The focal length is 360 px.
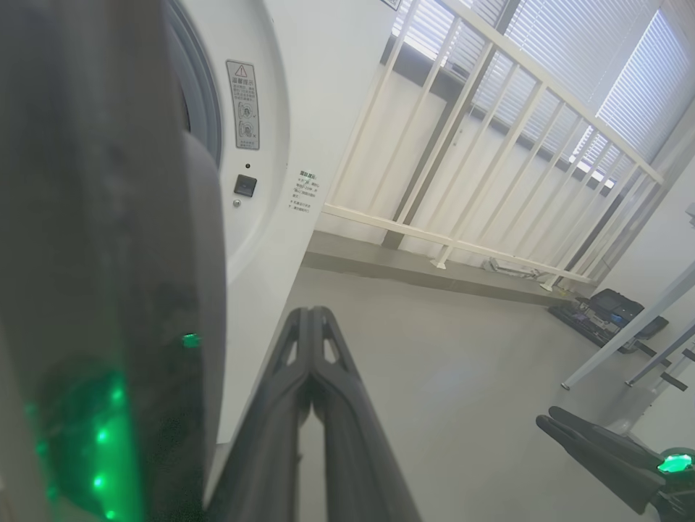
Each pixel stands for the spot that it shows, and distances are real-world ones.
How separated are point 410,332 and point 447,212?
2.104 feet

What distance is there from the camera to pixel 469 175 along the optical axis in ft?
5.070

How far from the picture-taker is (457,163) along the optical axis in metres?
1.490

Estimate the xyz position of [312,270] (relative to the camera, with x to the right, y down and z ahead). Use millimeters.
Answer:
(-133, 37, 1357)

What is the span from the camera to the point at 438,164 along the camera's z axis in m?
1.453

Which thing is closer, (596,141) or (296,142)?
(296,142)

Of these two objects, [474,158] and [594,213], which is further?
[594,213]

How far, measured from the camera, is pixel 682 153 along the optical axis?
86.08 inches

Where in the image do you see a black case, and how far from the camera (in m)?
(610,307), 2.324 m

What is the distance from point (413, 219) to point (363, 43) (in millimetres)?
1283

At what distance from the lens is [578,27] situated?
61.02 inches

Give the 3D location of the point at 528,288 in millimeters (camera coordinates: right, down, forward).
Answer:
(994, 156, 2058)

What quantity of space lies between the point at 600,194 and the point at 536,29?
978 millimetres

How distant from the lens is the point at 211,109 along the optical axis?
0.318 m

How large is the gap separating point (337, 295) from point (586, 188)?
151.5 cm

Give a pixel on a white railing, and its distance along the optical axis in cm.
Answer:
(471, 144), 146.6 cm

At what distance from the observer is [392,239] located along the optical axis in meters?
1.701

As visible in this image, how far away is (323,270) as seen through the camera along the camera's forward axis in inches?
54.96

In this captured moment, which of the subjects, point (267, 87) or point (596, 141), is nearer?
point (267, 87)
